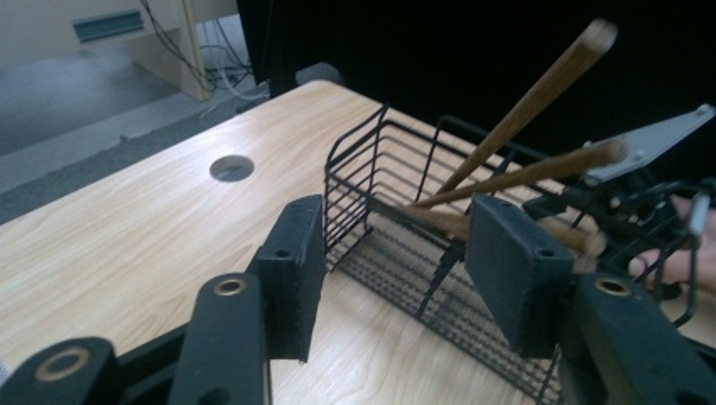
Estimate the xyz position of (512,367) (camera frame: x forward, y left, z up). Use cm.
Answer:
(28.6, -12.1, -12.9)

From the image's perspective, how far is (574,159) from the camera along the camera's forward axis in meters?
0.123

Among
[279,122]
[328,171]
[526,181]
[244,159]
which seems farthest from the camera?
[279,122]

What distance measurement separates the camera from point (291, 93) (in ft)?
1.856

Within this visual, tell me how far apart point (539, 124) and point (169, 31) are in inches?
55.48

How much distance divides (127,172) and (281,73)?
117.2cm

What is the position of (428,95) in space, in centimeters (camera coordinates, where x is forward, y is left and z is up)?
(136.5, -25.8, 40.0)

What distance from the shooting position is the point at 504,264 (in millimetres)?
82

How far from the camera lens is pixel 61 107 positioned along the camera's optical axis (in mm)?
1519

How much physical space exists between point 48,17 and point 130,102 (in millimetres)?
517

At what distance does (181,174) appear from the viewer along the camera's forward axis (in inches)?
16.17

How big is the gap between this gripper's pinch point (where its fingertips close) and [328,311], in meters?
0.214

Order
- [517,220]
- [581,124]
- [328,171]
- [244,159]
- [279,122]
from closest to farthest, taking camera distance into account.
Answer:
[517,220]
[328,171]
[244,159]
[279,122]
[581,124]

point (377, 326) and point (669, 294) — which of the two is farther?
point (669, 294)

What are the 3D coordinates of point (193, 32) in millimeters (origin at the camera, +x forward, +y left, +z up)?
(1475, 670, 688)

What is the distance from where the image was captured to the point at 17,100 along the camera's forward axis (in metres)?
1.526

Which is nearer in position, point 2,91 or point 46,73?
point 2,91

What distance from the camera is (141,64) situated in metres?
1.846

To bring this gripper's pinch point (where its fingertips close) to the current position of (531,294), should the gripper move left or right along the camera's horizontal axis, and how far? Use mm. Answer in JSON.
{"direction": "right", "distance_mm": 25}

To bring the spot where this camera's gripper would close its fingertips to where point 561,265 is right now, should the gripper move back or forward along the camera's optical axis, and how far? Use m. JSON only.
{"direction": "back", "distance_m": 0.044}

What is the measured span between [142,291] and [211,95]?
159.6 cm

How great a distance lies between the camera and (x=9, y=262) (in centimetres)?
31.1

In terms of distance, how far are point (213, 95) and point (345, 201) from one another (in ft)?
5.070

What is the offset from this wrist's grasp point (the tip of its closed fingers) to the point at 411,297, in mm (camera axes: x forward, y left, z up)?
(208, -36, -76)

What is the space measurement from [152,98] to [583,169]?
1.877 meters

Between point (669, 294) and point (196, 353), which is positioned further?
point (669, 294)

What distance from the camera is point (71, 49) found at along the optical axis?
3.895ft
